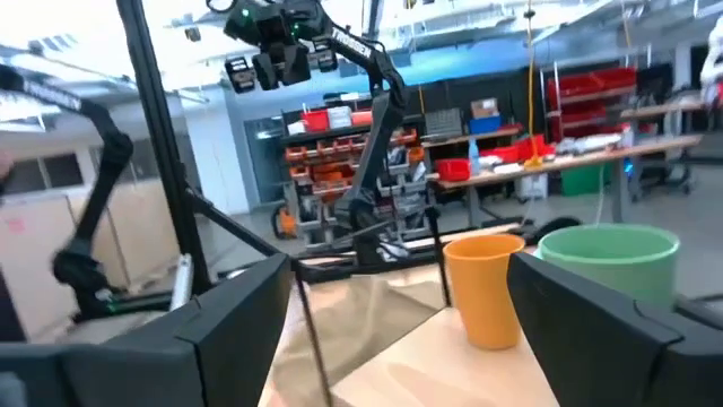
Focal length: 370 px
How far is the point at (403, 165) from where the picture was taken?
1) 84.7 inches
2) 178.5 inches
1) 84.7 inches
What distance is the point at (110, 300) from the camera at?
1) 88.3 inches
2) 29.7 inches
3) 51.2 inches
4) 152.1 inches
2) 29.7 inches
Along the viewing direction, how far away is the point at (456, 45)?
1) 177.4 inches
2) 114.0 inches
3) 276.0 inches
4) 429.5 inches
1) 177.4 inches
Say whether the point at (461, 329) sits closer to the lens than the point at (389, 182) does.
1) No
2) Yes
2) Yes
